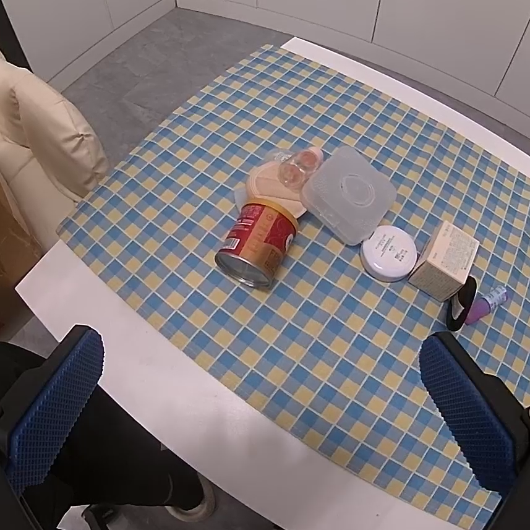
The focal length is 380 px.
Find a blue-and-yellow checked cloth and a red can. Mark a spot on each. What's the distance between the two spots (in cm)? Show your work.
Blue-and-yellow checked cloth: at (320, 352), depth ≈ 32.2 cm
Red can: at (258, 240), depth ≈ 32.1 cm
Gap across the image ≈ 11.4 cm
Depth gap = 32.2 - 32.1 = 0.1 cm
Total distance = √(gap across the image² + depth gap²) = √(11.4² + 0.1²) = 11.4 cm
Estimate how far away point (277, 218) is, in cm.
33.4
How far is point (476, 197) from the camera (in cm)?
40.7
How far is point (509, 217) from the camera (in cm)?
39.2
